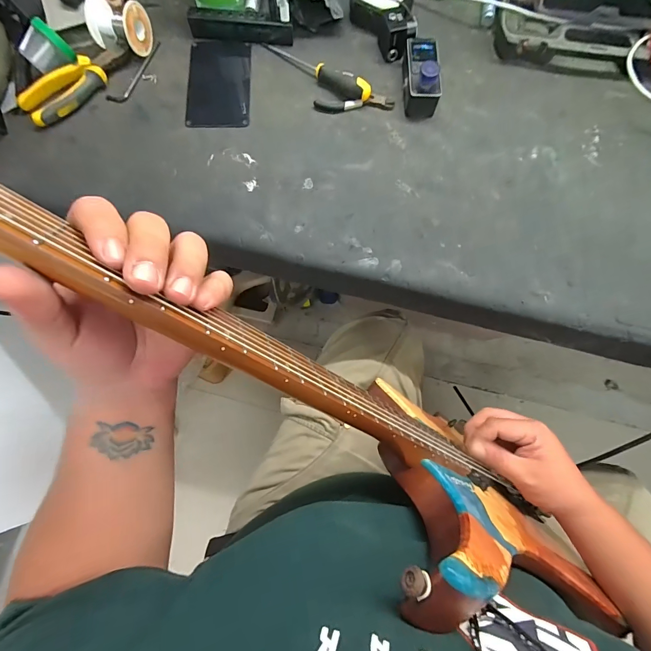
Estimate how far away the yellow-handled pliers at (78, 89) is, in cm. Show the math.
Edges: (30, 118), (127, 53)
Physical span across the line of sight ≈ 15.0 cm
Span in pixels = sqrt((127 - 30)^2 + (118 - 53)^2) = 117 px
Focal length ≈ 340 px
Distance from the camera = focal length * physical span / span in pixels = 340 * 15.0 / 117 = 43.6 cm
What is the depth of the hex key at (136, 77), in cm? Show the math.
Edges: (160, 44), (106, 100)
Physical span across the line of sight ≈ 10.5 cm
Span in pixels = sqrt((160 - 106)^2 + (100 - 44)^2) = 78 px
Distance from the camera = focal length * physical span / span in pixels = 340 * 10.5 / 78 = 45.8 cm
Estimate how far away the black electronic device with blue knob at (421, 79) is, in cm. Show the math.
Edges: (421, 38), (420, 120)
Physical span across the line of sight ≈ 10.3 cm
Span in pixels = sqrt((421 - 420)^2 + (120 - 38)^2) = 82 px
Distance from the camera = focal length * physical span / span in pixels = 340 * 10.3 / 82 = 42.7 cm
